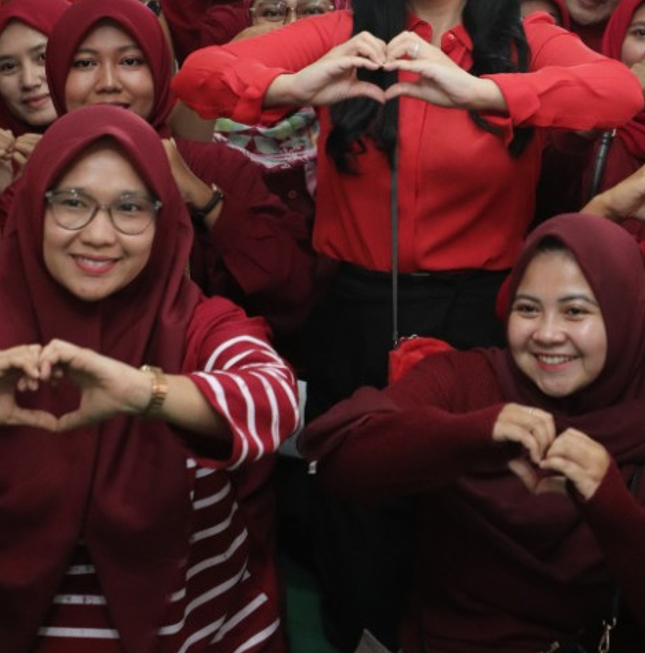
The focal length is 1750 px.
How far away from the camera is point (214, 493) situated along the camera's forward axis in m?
2.88

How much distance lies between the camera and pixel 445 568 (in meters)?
2.93

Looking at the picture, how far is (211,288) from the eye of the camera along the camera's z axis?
3627 mm

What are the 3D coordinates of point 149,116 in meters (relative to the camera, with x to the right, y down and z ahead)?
(-0.37, -0.46, 3.82)

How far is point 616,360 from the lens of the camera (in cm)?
283

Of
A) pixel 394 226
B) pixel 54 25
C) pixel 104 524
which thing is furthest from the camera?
pixel 54 25

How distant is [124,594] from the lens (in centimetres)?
273

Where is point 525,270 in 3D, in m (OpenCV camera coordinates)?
(0.34, -0.09, 2.92)

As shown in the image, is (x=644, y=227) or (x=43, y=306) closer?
(x=43, y=306)

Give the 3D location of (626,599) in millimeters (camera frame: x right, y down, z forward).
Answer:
(471, 424, 2681)

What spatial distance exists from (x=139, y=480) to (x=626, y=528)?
2.51ft

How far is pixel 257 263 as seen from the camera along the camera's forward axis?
3.54m

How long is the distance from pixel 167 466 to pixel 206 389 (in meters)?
0.23

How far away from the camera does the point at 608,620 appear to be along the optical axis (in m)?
2.81

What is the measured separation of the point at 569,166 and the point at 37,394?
4.46ft

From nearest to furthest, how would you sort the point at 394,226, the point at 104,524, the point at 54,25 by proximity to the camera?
the point at 104,524, the point at 394,226, the point at 54,25

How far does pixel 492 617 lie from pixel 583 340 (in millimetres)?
488

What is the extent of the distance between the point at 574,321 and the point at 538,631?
515mm

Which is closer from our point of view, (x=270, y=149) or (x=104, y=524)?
(x=104, y=524)

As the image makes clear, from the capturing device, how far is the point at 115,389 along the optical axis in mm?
2492

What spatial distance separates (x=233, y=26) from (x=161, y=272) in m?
2.09

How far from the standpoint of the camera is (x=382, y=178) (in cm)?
329

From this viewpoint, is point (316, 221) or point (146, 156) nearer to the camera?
point (146, 156)
